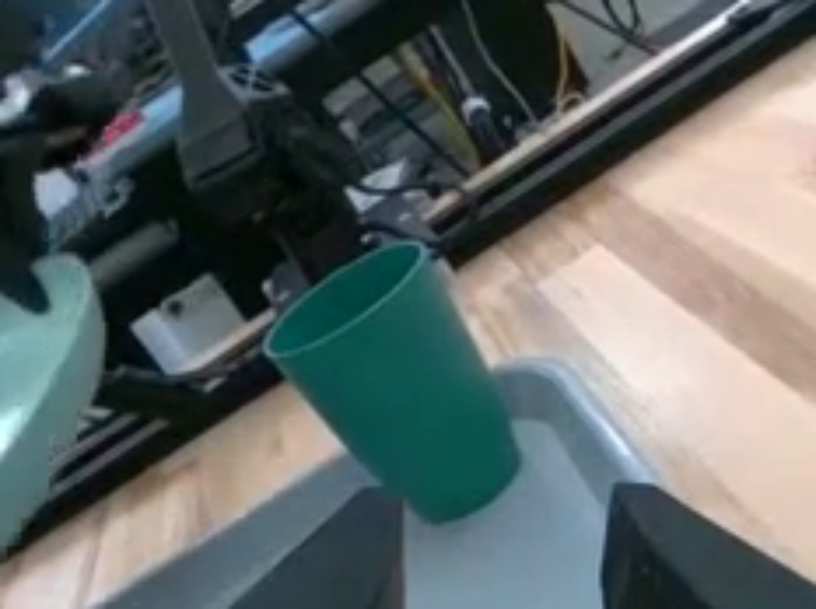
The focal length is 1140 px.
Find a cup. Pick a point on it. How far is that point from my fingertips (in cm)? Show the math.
Where the fingertips would meet: at (507, 535), depth ≈ 10.9 cm
Cup: at (372, 348), depth ≈ 45.2 cm
Ahead = object depth - fingertip depth = 45.2 - 10.9 = 34.3 cm
Right of the fingertips ≈ -2.0 cm
Down from the fingertips ≈ -1.6 cm
Total distance = √(ahead² + right² + down²) = √(34.3² + (-2.0)² + (-1.6)²) = 34.4 cm
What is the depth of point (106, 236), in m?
1.388
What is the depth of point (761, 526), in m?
0.381
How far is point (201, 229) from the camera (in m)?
1.302
